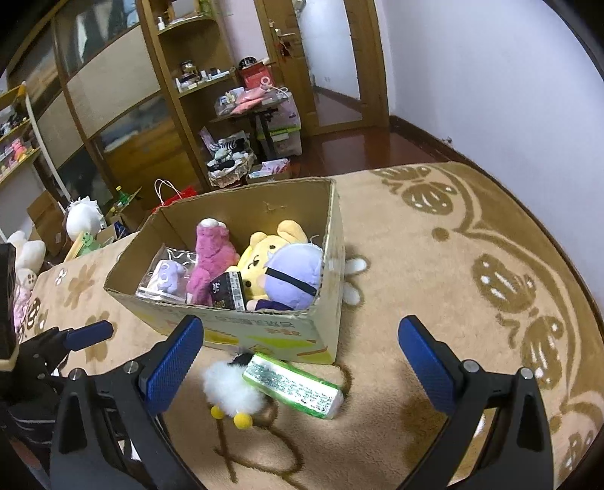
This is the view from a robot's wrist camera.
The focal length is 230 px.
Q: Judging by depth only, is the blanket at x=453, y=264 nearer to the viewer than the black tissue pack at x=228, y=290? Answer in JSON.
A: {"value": false}
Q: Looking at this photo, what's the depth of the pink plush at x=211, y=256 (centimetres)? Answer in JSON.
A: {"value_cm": 23.8}
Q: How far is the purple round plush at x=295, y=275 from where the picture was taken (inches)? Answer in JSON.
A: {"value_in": 7.8}
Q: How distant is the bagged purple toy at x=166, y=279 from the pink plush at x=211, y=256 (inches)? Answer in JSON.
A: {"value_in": 2.2}
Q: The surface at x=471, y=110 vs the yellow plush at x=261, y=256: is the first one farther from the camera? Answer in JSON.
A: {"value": true}
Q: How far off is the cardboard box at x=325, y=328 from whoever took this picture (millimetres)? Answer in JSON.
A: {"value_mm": 154}
